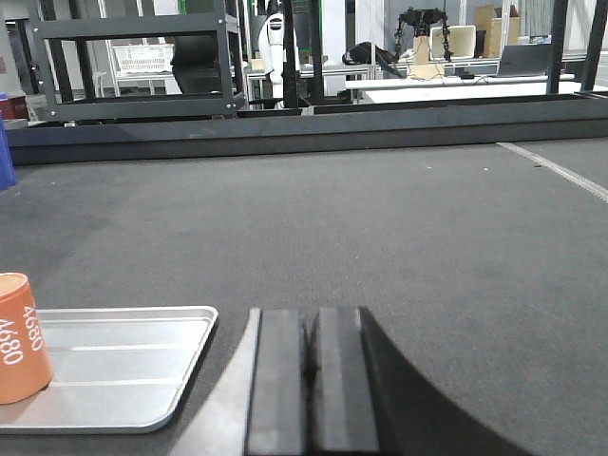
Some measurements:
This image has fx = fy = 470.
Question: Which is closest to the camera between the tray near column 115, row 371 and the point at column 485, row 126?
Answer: The tray near column 115, row 371 is closest.

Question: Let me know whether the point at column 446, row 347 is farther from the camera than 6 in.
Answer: Yes.

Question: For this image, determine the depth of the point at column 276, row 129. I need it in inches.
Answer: Close to 40.6 in.

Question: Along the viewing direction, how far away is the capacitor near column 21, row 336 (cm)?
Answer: 33.3 cm.

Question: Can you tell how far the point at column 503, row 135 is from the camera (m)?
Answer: It's roughly 1.019 m from the lens.

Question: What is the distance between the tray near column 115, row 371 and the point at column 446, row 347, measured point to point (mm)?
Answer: I'd say 258 mm.

